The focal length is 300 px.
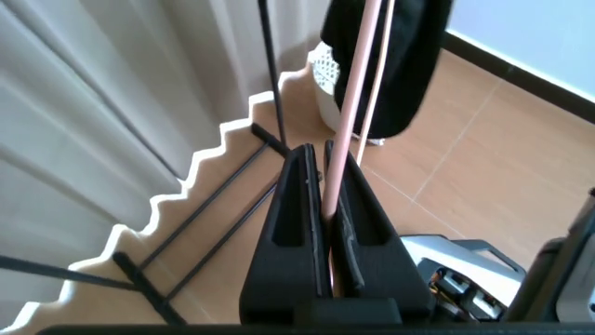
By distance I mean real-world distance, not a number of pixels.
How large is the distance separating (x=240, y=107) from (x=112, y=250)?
76.1cm

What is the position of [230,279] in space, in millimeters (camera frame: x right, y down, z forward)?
(-239, 413, 1126)

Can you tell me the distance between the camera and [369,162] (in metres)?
1.272

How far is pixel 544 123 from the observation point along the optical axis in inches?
50.48

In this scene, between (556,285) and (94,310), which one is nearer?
(556,285)

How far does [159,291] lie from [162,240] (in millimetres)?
191

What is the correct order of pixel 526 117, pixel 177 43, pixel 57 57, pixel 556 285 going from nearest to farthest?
1. pixel 556 285
2. pixel 57 57
3. pixel 177 43
4. pixel 526 117

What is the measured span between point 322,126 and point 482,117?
70.9cm

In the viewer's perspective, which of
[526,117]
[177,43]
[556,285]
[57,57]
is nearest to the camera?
[556,285]

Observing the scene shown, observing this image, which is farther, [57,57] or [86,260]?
[86,260]

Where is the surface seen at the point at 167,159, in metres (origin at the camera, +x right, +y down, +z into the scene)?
(-0.456, -0.033, 1.090)

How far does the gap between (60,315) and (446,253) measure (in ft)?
4.438

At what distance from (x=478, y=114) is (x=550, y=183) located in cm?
39.0

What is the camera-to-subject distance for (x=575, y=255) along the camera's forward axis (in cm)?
30.7

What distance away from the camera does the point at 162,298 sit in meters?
1.108

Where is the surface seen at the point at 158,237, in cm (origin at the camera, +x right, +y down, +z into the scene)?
(-54.1, 27.5, 120.5)

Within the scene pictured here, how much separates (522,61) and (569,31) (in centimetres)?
21.0

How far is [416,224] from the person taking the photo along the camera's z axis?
1.142 m

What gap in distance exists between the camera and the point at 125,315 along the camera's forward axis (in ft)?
3.586

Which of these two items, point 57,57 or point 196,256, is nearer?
point 57,57

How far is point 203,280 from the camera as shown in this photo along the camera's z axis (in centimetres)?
112.9

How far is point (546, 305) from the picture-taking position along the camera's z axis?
0.285 meters

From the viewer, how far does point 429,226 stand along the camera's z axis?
1.134 m
